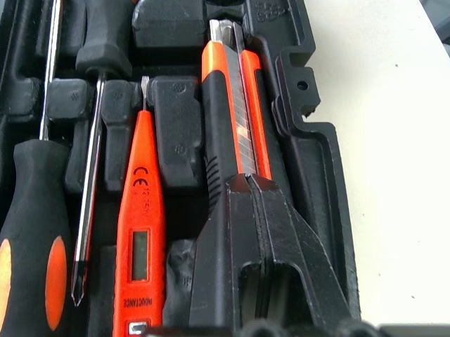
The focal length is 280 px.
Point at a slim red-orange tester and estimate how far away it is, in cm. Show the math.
Position in the image: (141, 229)
Endpoints: (120, 206), (163, 208)
Apparent size = sqrt((163 - 120)^2 + (208 - 206)^2) = 43 px
Actual size: about 1.5 cm
Depth = focal length * actual size / apparent size = 280 * 1.5 / 43 = 9.8 cm
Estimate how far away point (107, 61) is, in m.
0.121
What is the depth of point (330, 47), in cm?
16.2
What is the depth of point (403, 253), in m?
0.125
